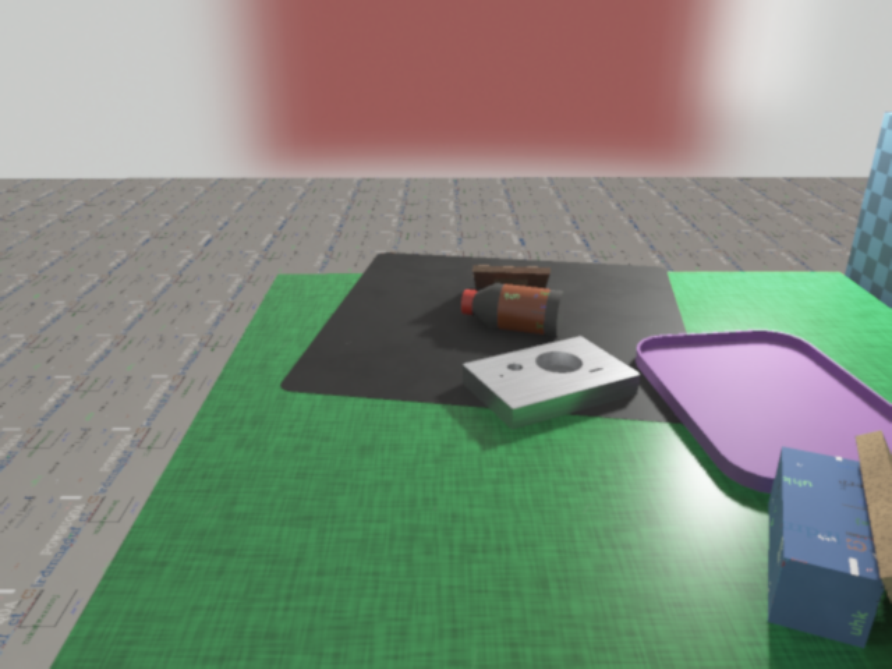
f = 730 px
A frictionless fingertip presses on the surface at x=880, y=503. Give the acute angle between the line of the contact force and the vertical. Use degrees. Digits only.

30

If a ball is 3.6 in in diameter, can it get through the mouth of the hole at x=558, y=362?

No

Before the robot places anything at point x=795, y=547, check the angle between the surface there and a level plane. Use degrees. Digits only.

0

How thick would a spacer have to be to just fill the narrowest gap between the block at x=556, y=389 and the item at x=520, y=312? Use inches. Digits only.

1.4

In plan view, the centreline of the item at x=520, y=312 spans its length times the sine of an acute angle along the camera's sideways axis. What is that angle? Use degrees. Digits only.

72

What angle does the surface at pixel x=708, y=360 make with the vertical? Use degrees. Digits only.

90

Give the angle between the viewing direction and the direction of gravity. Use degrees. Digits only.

65

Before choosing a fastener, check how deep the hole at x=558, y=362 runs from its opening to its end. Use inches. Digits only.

0.6

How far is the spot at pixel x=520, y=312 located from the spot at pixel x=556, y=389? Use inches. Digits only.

6.4

